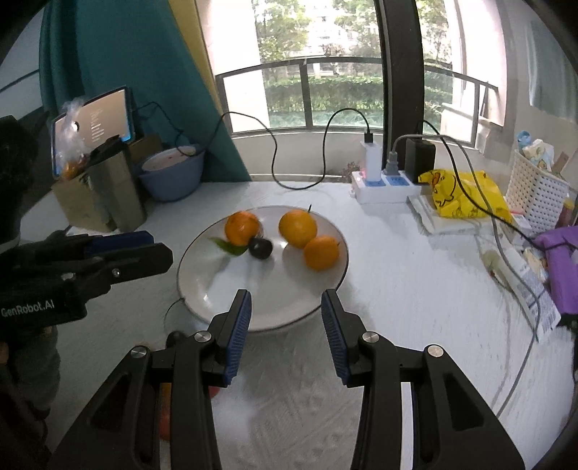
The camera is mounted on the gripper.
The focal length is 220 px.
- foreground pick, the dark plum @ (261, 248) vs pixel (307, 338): Pixel (307, 338)
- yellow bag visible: YES
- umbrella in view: NO
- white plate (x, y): (202, 289)
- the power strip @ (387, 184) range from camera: 31 centimeters
